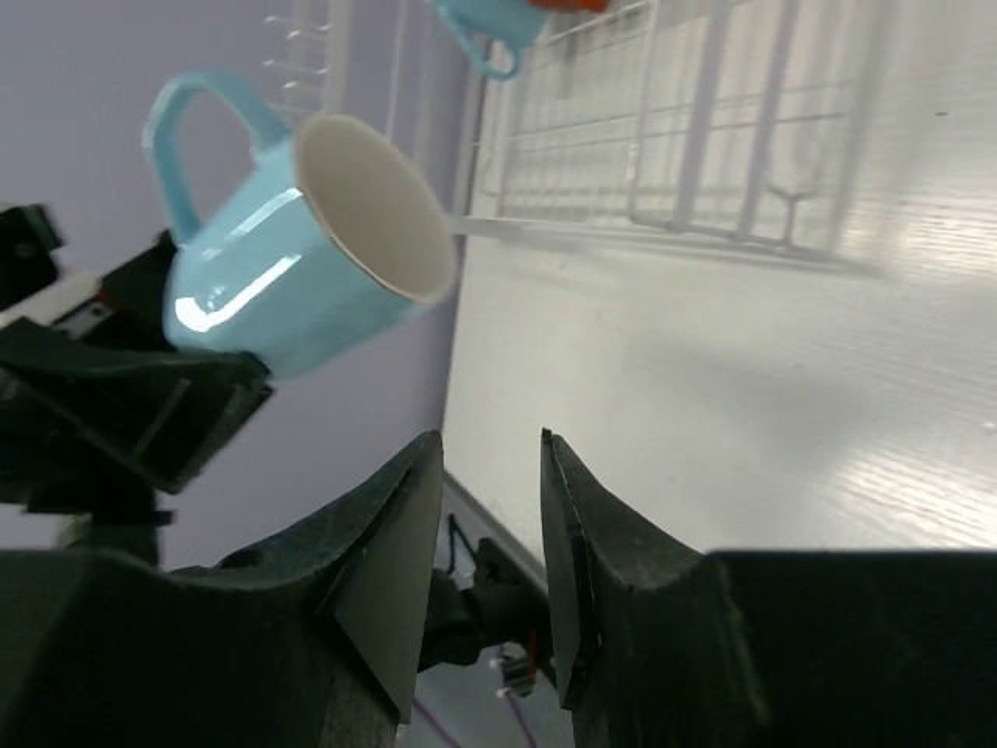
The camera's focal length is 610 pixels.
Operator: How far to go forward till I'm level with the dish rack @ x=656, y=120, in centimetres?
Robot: roughly 40.2 cm
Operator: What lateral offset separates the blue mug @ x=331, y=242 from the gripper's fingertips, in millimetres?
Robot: left: 56 mm
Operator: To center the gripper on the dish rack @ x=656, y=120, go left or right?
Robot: right
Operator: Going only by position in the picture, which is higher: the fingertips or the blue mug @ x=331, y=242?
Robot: the blue mug @ x=331, y=242
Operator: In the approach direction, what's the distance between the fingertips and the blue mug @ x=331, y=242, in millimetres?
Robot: roughly 83 mm
